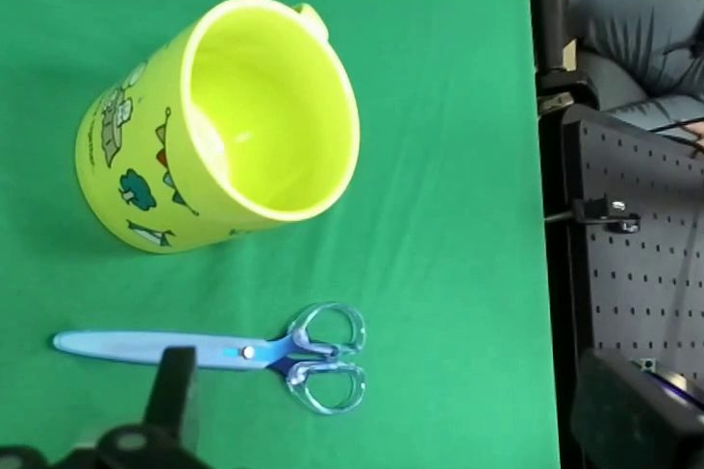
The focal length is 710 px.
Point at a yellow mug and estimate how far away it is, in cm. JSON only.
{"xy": [218, 137], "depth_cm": 35.2}
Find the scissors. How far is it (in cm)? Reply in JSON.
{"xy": [299, 357], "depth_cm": 38.3}
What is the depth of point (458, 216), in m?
0.486
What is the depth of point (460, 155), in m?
0.495
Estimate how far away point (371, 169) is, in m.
0.437
